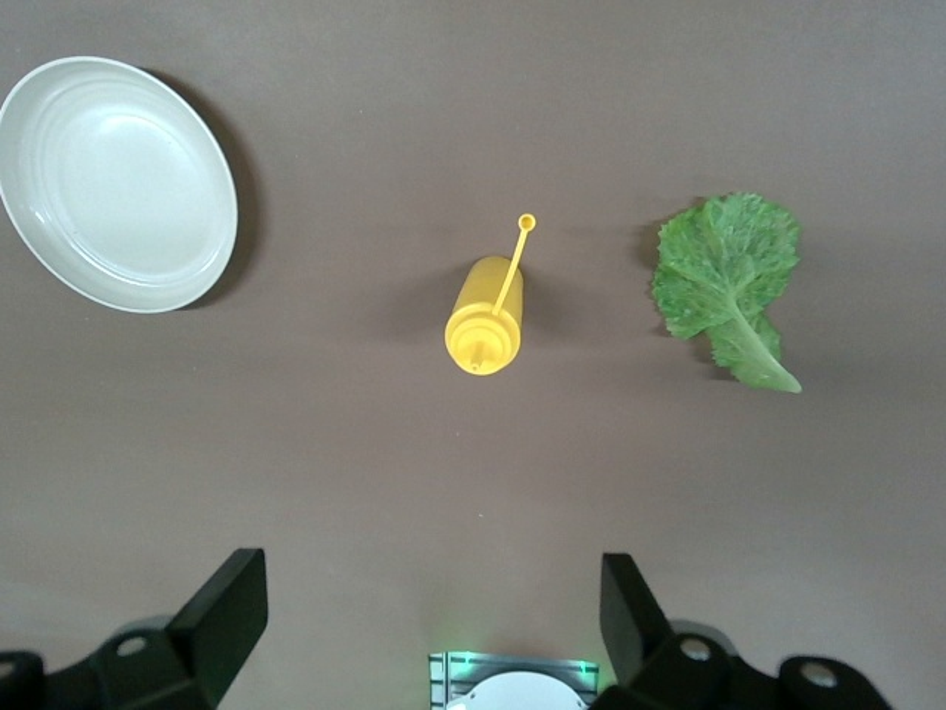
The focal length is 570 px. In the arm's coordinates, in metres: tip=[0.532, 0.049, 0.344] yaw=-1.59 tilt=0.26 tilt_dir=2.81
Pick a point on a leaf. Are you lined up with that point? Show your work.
Leaf: at (727, 262)
Spot straight below the gripper: (482, 341)
Gap right in the image ≈ 0.184 m
Gap up in the image ≈ 0.024 m
Image right, in the arm's axes = (cos(yaw), sin(yaw)) = (cos(-1.59), sin(-1.59)) = (-0.019, -1.000)
Image up, in the arm's axes = (-sin(yaw), cos(yaw)) = (1.000, -0.019)
Move = gap right * image right + gap up * image up = 0.184 * (-0.019, -1.000) + 0.024 * (1.000, -0.019) = (0.021, -0.184) m
Goal = tip + move = (0.532, 0.049) + (0.021, -0.184) = (0.553, -0.135) m
Distance to move = sqrt(0.021^2 + (-0.184)^2) = 0.185 m
Lined up (within 0.02 m)? 0.185 >= 0.02, so no
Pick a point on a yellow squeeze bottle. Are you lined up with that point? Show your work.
Yellow squeeze bottle: at (484, 326)
Spot straight below the gripper: (482, 341)
Gap right in the image ≈ 0.001 m
Gap up in the image ≈ 0.009 m
Image right, in the arm's axes = (cos(yaw), sin(yaw)) = (cos(-1.59), sin(-1.59)) = (-0.019, -1.000)
Image up, in the arm's axes = (-sin(yaw), cos(yaw)) = (1.000, -0.019)
Move = gap right * image right + gap up * image up = 0.001 * (-0.019, -1.000) + 0.009 * (1.000, -0.019) = (0.009, -0.001) m
Goal = tip + move = (0.532, 0.049) + (0.009, -0.001) = (0.541, 0.048) m
Distance to move = sqrt(0.009^2 + (-0.001)^2) = 0.009 m
Lined up (within 0.02 m)? 0.009 < 0.02, so yes
